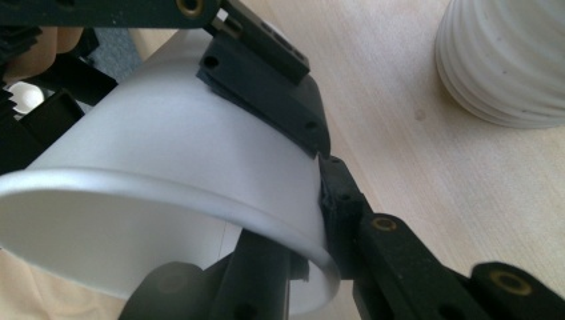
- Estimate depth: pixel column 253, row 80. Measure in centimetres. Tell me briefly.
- Maybe 7.7 centimetres.
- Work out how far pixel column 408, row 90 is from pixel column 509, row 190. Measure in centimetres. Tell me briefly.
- It's about 7.3 centimetres.
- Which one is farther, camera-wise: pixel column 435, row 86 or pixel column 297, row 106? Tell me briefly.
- Looks like pixel column 435, row 86.
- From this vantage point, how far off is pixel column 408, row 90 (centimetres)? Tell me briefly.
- It's about 16.4 centimetres away.
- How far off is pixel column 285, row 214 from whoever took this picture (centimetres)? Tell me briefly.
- It's 6.8 centimetres away.
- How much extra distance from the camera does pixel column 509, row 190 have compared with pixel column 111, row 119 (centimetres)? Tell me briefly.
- I'd say 8.0 centimetres.
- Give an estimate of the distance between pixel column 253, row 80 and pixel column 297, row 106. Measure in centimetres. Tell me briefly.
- Around 1.4 centimetres, point to point.
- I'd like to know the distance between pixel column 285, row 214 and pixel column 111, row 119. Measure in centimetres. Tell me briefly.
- Looks like 4.7 centimetres.
